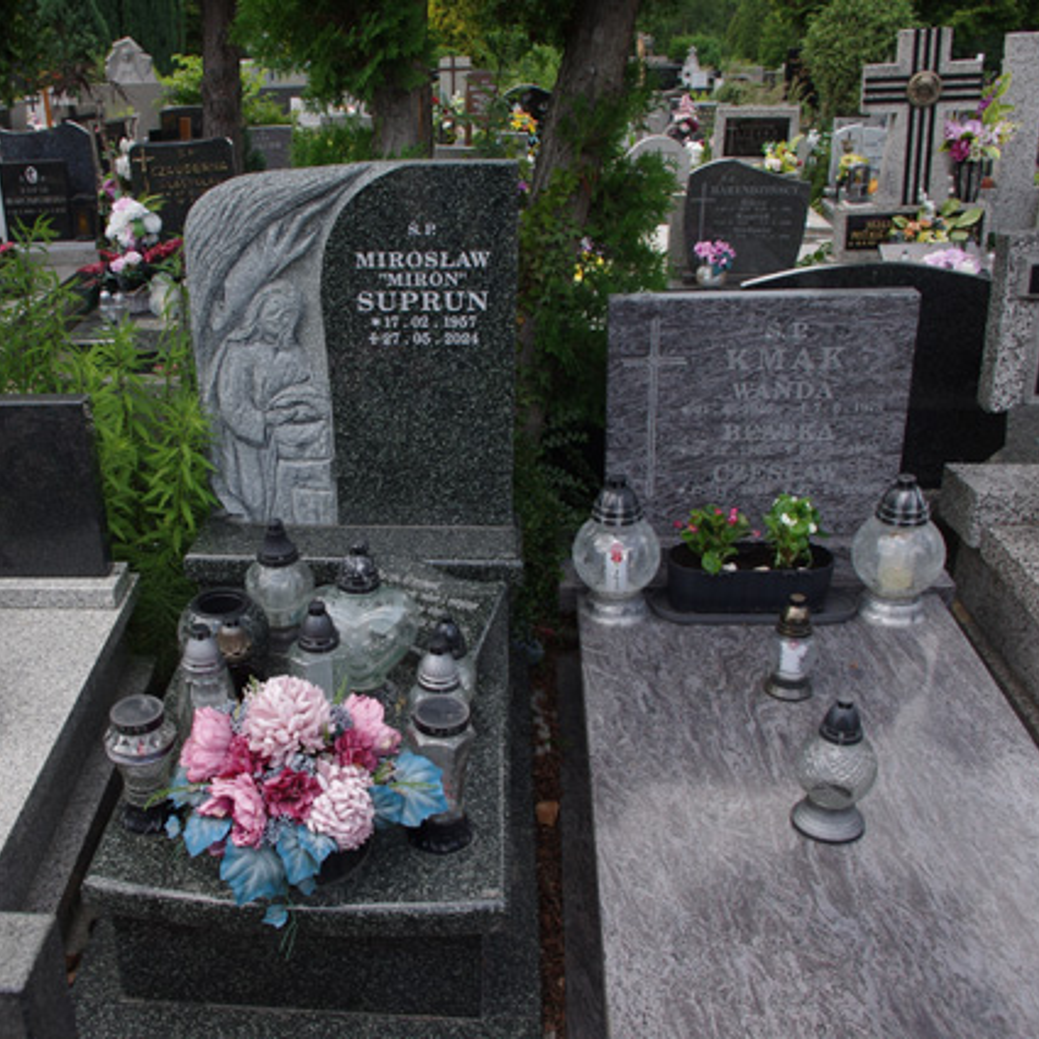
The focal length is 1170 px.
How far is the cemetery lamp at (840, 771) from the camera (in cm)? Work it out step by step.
Endpoints: (852, 701), (821, 843)
True size ≈ 21.4 cm
Size in the image = √((852 - 821)² + (843 - 701)²) = 145 px
Depth = focal length · true size / size in the image = 1170 · 21.4 / 145 = 172.7 cm
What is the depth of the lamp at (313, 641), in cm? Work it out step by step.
Endpoints: (321, 599), (326, 696)
True size ≈ 18.1 cm
Size in the image = √((326 - 321)² + (696 - 599)²) = 97 px
Depth = focal length · true size / size in the image = 1170 · 18.1 / 97 = 218.3 cm
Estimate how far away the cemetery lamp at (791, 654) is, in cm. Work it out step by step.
Endpoints: (793, 593), (789, 702)
True size ≈ 21.5 cm
Size in the image = √((793 - 789)² + (702 - 593)²) = 109 px
Depth = focal length · true size / size in the image = 1170 · 21.5 / 109 = 230.8 cm
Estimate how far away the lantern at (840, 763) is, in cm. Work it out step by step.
Endpoints: (851, 701), (822, 843)
True size ≈ 21.4 cm
Size in the image = √((851 - 822)² + (843 - 701)²) = 145 px
Depth = focal length · true size / size in the image = 1170 · 21.4 / 145 = 172.7 cm
